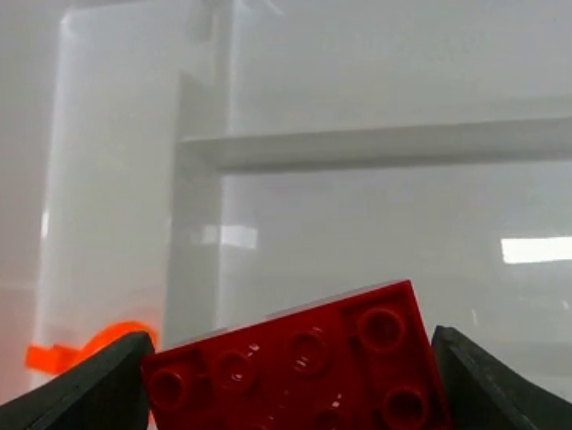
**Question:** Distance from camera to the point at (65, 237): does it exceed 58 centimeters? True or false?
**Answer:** false

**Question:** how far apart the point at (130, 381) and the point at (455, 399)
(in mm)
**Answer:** 68 millimeters

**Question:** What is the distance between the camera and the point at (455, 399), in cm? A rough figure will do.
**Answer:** 12 centimeters

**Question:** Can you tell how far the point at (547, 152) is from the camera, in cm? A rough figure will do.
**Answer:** 20 centimeters

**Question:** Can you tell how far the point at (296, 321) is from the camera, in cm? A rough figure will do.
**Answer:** 12 centimeters

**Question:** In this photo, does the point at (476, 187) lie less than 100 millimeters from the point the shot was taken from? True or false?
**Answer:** false

